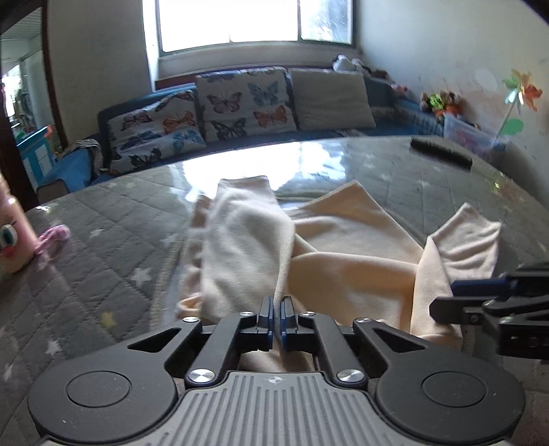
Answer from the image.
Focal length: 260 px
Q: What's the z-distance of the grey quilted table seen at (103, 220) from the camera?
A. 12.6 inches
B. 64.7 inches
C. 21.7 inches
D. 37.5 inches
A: A.
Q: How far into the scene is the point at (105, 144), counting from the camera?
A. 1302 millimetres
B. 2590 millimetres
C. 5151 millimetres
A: A.
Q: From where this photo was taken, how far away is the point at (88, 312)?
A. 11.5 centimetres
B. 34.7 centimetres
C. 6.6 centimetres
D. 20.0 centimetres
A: D.
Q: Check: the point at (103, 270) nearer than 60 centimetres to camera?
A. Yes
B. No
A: A.
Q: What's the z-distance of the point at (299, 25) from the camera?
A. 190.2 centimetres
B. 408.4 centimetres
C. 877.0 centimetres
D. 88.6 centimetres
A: A.
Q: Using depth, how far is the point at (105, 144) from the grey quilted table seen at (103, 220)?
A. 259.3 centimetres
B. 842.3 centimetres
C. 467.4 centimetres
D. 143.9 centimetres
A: D.
